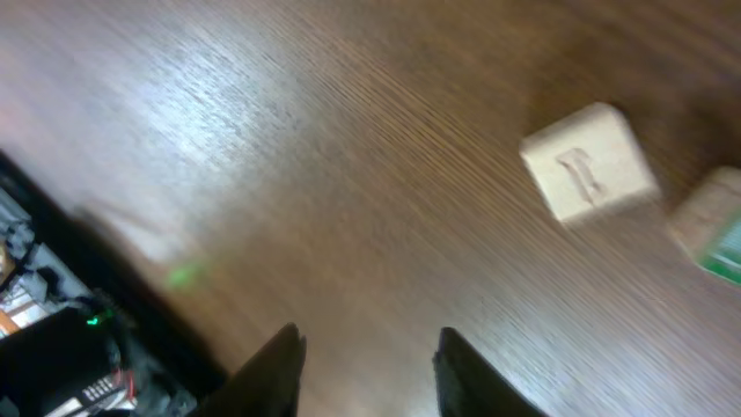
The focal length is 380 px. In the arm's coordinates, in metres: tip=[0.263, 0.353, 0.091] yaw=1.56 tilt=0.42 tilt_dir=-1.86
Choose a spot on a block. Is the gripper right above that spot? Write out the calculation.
Block: pixel (582, 155)
Going straight down, the gripper lands at: (448, 222)
Gap right in the picture ≈ 0.049 m
Gap up in the picture ≈ 0.041 m
Picture right, in the arm's axes = (cos(yaw), sin(yaw)) = (cos(1.56), sin(1.56)) = (0.011, 1.000)
Picture up, in the arm's axes = (-sin(yaw), cos(yaw)) = (-1.000, 0.011)
Move = gap right × picture right + gap up × picture up = 0.049 × (0.011, 1.000) + 0.041 × (-1.000, 0.011) = (-0.040, 0.049) m
New position = tip + move = (0.263, 0.353) + (-0.040, 0.049) = (0.223, 0.402) m
Length of the move = √((-0.040)² + 0.049²) = 0.063 m
Lined up (within 0.02 m)? 0.063 ≥ 0.02, so no
